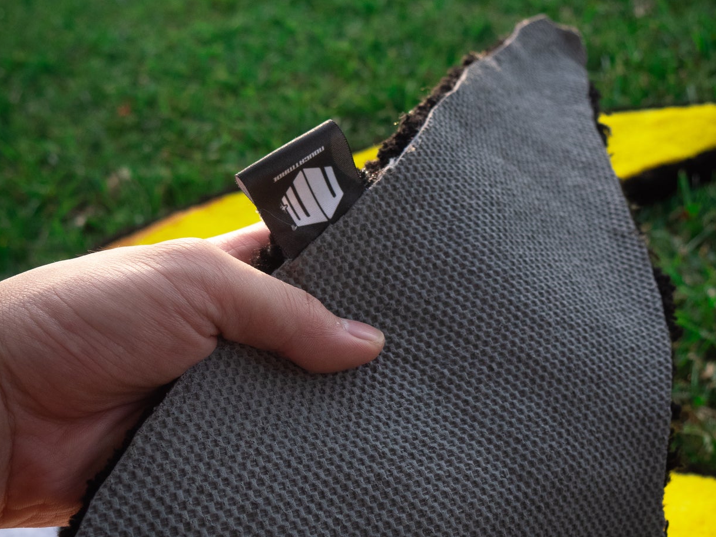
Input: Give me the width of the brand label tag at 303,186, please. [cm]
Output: about 4.2 centimeters
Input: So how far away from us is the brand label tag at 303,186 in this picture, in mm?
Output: about 320 millimeters
